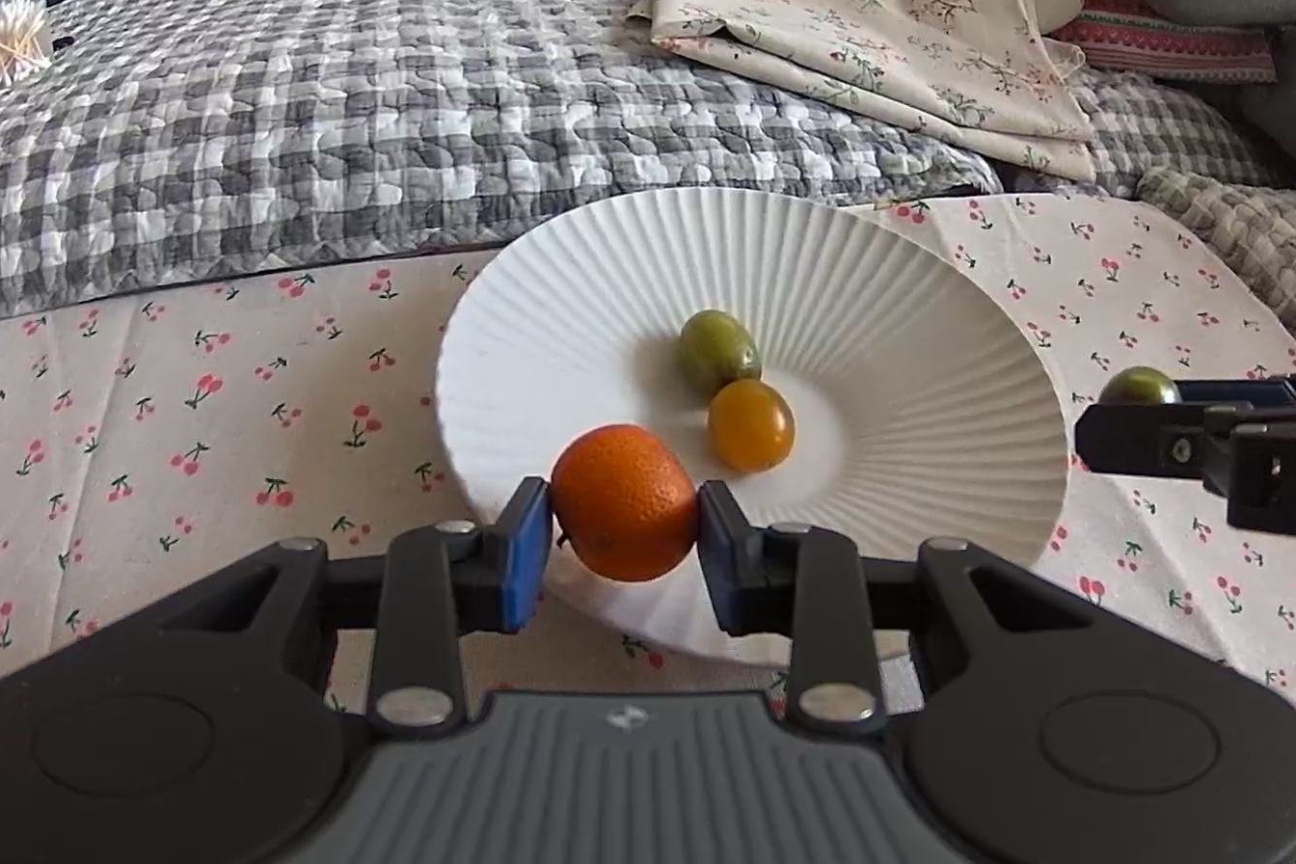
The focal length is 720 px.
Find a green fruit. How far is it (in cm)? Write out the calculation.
Position in the image: (717, 350)
Opposite edges: (679, 364), (750, 336)
Size in the image = √((750 − 679)² + (364 − 336)²) = 76 px
Physical size ≈ 2.8 cm
Distance from the camera = focal length × physical size ÷ size in the image = 720 × 2.8 ÷ 76 = 26.5 cm
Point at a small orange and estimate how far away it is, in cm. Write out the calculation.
Position in the image: (621, 494)
Opposite edges: (588, 432), (663, 573)
Size in the image = √((663 − 588)² + (573 − 432)²) = 160 px
Physical size ≈ 3.3 cm
Distance from the camera = focal length × physical size ÷ size in the image = 720 × 3.3 ÷ 160 = 14.8 cm
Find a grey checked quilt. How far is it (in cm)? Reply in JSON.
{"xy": [283, 111], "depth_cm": 32.1}
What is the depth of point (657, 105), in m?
0.364
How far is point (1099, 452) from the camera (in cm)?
15.4
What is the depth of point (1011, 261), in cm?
34.4
